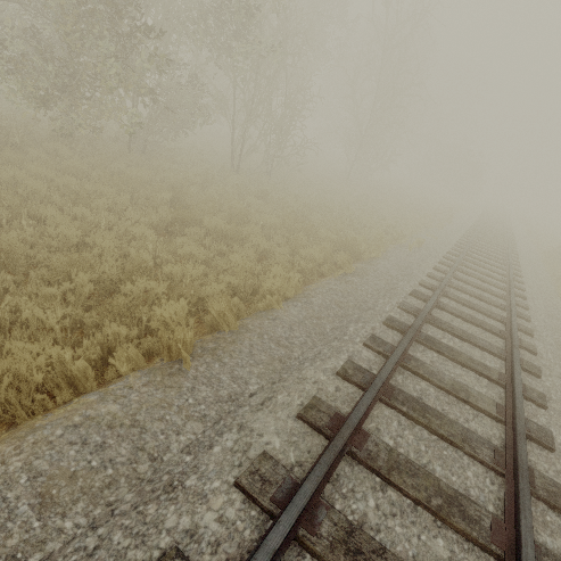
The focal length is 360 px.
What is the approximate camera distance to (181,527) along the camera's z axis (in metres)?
2.42

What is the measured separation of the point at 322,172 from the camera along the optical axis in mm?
26595

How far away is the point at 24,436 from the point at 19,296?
8.27 ft

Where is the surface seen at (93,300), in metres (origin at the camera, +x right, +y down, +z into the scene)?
(-2.64, 0.29, 5.18)

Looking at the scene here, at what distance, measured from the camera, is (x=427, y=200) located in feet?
98.2

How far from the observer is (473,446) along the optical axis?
12.8ft

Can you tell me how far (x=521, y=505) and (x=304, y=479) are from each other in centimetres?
191

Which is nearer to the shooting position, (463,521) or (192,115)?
(463,521)

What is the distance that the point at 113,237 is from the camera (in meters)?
6.61

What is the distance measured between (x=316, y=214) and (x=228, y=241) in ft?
19.5

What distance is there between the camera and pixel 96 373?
14.0 feet

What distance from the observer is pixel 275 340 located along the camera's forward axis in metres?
5.00

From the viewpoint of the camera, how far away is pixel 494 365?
5881 mm

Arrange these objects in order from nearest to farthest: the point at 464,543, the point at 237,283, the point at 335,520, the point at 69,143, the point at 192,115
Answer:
the point at 335,520 < the point at 464,543 < the point at 237,283 < the point at 69,143 < the point at 192,115

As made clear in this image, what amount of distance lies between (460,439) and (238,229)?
252 inches

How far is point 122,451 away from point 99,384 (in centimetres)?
132

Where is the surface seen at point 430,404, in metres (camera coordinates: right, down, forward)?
(1.83, 1.51, 4.44)

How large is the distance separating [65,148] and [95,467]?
10.7 m

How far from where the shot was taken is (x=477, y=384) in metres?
5.21

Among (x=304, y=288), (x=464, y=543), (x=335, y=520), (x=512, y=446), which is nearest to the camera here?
(x=335, y=520)

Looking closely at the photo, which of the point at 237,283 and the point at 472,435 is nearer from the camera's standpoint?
the point at 472,435

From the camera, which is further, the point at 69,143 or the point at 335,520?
the point at 69,143

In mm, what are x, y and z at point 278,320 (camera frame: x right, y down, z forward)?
(-30, 604, 5530)
